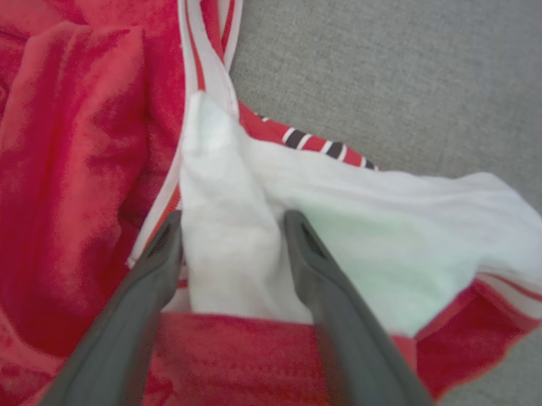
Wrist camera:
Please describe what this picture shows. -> The picture shows two dark gripper fingers over crumpled red fabric with striped trim and a piece of white cloth, all lying on a grey surface.
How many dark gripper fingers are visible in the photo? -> Two dark gripper fingers are visible.
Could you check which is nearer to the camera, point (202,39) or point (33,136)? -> Point (33,136), it seems.
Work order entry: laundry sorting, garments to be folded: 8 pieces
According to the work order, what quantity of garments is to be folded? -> The work order specifies 8 pieces.
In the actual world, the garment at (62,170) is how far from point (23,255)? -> Roughly 1.1 inches.
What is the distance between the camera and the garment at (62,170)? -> Approximately 3.2 inches.
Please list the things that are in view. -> Red fabric, white cloth, striped trim, gripper fingers, grey surface
